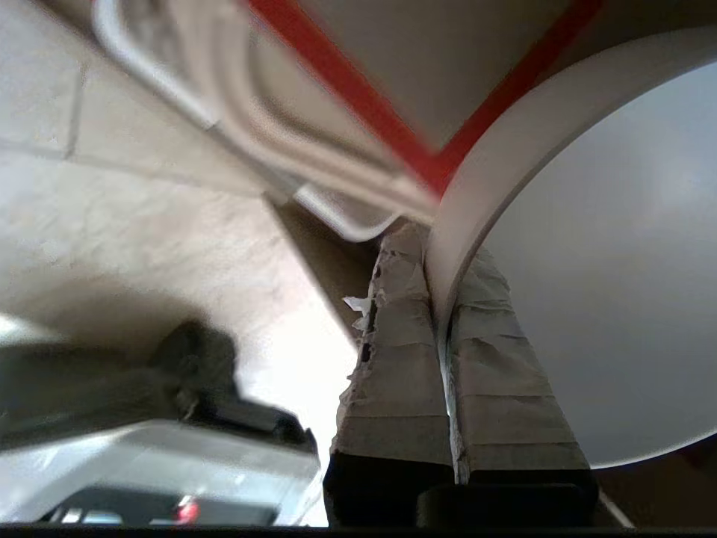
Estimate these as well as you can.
<question>Compute the depth of the surface at (x=150, y=252) in camera coordinates. Tell me briefly.</question>
<answer>Estimated at 662 mm.</answer>
<question>Compute the depth of the surface at (x=240, y=208) in camera coordinates. Tell me briefly.</question>
<answer>Estimated at 683 mm.</answer>
<question>Compute the depth of the surface at (x=289, y=489) in camera coordinates. Tell me briefly.</question>
<answer>Estimated at 604 mm.</answer>
<question>Compute the depth of the surface at (x=72, y=467) in camera coordinates. Tell me briefly.</question>
<answer>Estimated at 475 mm.</answer>
